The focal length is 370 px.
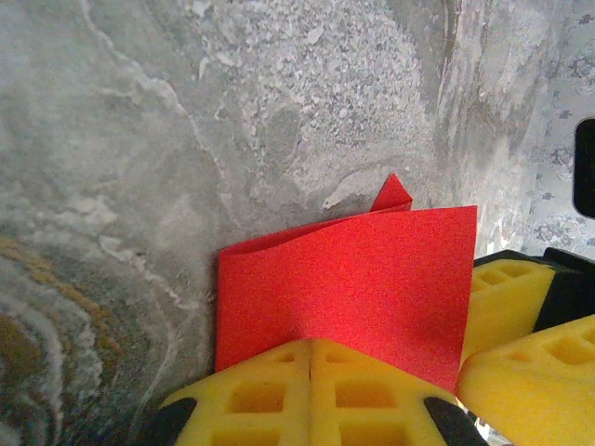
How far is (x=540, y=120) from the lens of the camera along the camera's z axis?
1.281 feet

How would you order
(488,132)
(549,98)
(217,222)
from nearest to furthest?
1. (217,222)
2. (488,132)
3. (549,98)

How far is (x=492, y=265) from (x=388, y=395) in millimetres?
108

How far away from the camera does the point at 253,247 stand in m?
0.07

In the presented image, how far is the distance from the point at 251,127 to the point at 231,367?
49 mm

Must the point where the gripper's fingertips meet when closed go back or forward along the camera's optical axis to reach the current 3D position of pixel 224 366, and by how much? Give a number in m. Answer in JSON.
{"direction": "back", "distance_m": 0.018}

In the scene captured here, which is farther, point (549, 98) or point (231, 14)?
point (549, 98)

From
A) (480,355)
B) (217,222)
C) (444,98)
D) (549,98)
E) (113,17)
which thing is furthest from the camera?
(549,98)

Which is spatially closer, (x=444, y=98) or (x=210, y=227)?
(x=210, y=227)

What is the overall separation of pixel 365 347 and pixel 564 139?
54.7 centimetres

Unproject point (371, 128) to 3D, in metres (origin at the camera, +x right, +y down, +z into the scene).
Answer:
(0.020, -0.027, 0.105)

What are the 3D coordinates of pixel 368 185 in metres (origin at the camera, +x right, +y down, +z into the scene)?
(0.020, -0.012, 0.111)

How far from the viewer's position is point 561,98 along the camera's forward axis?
0.49m

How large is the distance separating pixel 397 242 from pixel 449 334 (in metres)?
0.04

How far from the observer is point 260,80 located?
0.07 metres

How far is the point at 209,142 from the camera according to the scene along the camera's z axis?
0.06 meters

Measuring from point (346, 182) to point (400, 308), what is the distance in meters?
0.04

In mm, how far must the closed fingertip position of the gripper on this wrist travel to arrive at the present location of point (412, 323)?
41

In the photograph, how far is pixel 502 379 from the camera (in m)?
0.10

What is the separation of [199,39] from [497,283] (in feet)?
0.45

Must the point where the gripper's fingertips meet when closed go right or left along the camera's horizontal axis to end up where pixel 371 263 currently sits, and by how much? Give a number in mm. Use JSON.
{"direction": "right", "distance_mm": 18}

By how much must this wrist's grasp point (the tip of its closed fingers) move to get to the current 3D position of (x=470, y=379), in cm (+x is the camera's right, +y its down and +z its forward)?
(4.7, 1.0, 1.1)

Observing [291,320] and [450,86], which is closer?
[291,320]

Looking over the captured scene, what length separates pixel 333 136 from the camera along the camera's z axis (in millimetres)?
91

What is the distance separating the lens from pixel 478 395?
0.336 ft

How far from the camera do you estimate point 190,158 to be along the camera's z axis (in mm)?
60

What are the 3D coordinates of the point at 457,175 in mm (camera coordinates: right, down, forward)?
(79, -25, 184)
